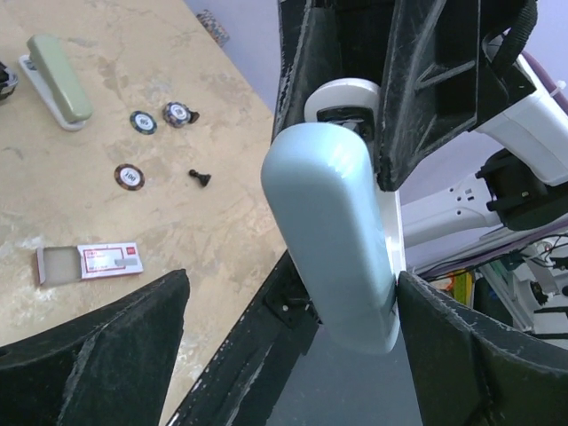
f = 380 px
What's the camera depth reading for the spot at pixel (285,203) (mm)?

103

What distance is the spot at pixel (211,386) from the camera at (mm)?

480

Under 700 mm from the camera, the spot at pixel (82,189)?

Yes

Taking depth into account, what's the distance between the spot at pixel (211,386) and the spot at pixel (313,362) (mm)?

185

I'd like the distance from the camera to the spot at pixel (356,23). [mm]

163

What distance is the spot at pixel (196,332) from the camera at (mm)?

502

